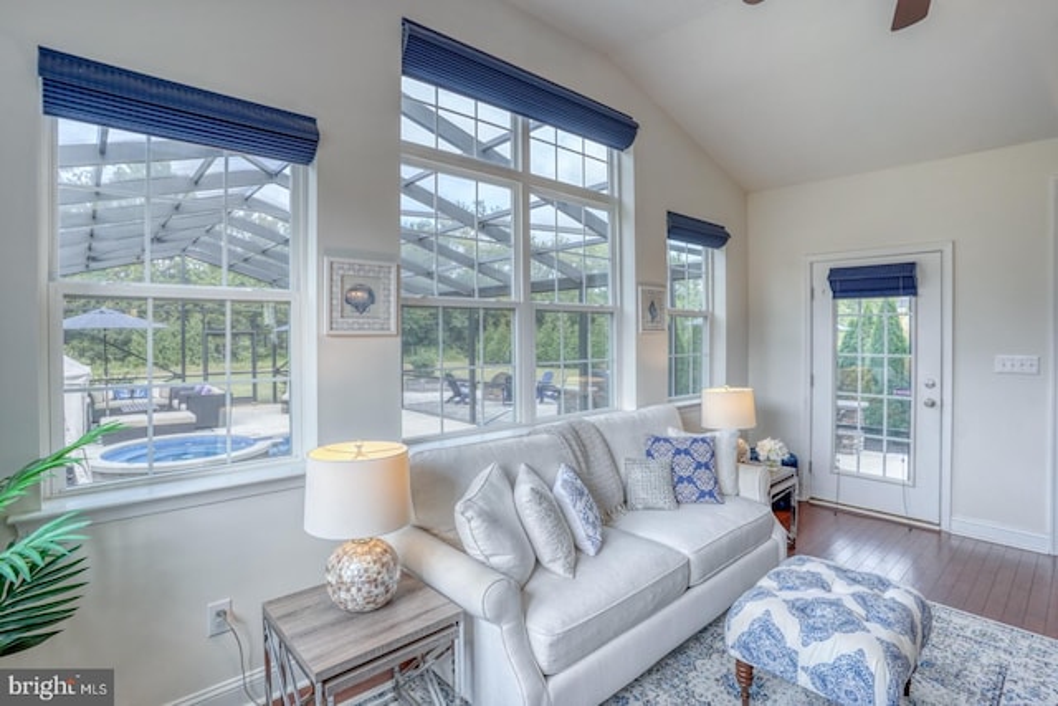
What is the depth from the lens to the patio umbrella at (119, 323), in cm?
183.3
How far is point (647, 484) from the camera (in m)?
2.846
